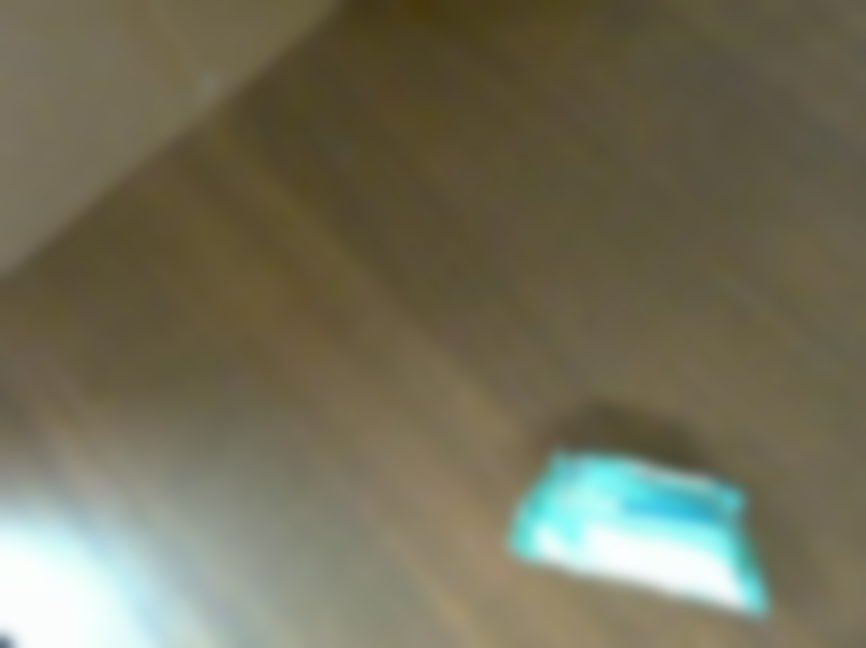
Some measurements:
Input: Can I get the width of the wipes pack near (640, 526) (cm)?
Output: 6 cm
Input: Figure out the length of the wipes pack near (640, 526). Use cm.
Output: 11 cm
